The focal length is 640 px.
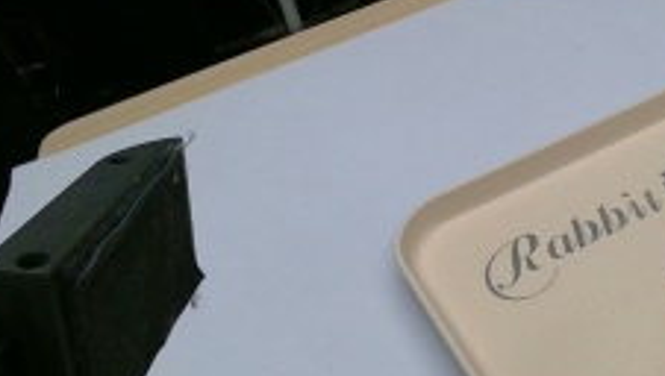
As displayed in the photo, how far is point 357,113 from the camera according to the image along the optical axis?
404mm

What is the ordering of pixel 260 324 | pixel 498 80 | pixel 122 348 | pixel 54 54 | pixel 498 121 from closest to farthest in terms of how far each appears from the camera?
pixel 122 348
pixel 260 324
pixel 498 121
pixel 498 80
pixel 54 54

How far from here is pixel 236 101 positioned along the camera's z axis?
463 millimetres

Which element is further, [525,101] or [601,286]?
[525,101]

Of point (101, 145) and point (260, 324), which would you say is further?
point (101, 145)

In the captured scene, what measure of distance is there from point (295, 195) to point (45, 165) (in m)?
0.214

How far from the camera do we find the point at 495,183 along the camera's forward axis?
29.9 centimetres

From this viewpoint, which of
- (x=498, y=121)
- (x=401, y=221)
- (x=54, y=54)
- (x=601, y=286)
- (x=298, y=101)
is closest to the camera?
(x=601, y=286)

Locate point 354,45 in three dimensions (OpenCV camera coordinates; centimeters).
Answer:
(1.8, -10.8, 48.3)

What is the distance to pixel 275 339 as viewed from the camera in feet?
0.904

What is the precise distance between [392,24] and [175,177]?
1.379 feet

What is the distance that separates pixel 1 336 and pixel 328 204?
268mm

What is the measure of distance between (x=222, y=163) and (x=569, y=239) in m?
0.219

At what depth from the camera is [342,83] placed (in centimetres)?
44.0

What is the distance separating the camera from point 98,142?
46.9 centimetres

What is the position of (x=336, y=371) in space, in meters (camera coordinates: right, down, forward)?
(0.002, 0.072, 0.252)

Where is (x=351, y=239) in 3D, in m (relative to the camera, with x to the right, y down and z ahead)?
(0.010, 0.025, 0.310)

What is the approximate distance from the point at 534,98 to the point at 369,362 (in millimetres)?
191

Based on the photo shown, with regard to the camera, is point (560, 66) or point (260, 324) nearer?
point (260, 324)

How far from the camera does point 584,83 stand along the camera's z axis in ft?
1.172

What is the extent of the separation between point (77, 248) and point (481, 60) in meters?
0.372

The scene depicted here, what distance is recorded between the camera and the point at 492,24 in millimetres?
446

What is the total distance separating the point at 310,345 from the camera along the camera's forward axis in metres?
0.267
